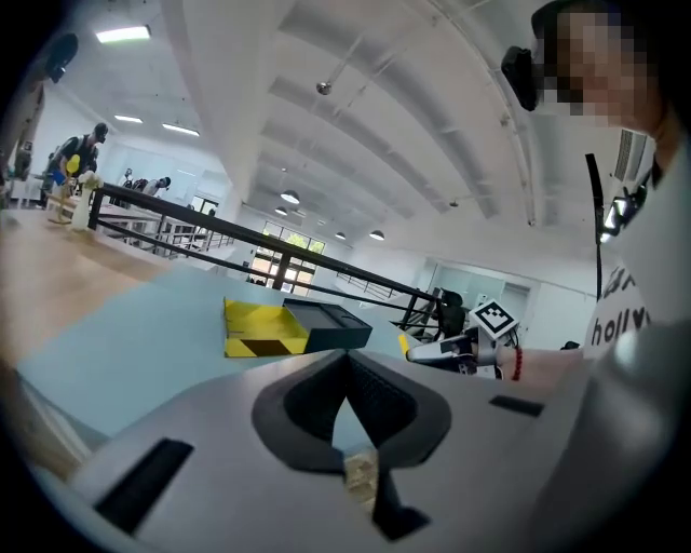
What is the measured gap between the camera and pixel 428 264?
5.908 meters

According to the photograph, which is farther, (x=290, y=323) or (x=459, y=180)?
(x=459, y=180)

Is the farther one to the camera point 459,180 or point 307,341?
point 459,180

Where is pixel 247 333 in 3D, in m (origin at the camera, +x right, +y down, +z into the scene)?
(-0.247, 0.153, 0.371)

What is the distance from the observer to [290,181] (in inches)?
206.24

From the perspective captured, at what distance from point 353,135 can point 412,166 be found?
1580 millimetres

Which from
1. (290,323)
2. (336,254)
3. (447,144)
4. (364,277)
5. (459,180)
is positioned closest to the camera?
(290,323)

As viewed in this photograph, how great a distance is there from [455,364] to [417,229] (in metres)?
6.085

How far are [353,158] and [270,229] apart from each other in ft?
14.031

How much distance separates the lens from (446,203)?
4.005 meters

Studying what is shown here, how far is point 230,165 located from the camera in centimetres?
285.4

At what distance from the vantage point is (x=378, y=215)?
6.227 meters

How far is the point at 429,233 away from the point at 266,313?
5.828 m

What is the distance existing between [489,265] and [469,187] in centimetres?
234.1

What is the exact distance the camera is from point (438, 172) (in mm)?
3073

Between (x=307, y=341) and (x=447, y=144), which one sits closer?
(x=307, y=341)

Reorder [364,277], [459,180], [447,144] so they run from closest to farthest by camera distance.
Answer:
[364,277] → [447,144] → [459,180]

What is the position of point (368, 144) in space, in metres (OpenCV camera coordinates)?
(0.530, -2.814, 2.999)

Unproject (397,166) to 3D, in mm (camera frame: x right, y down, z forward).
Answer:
(1295, -2585, 3455)

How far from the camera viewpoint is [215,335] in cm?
31.4

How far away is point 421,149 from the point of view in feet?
8.867

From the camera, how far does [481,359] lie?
17.3 centimetres

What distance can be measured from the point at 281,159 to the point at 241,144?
1664mm
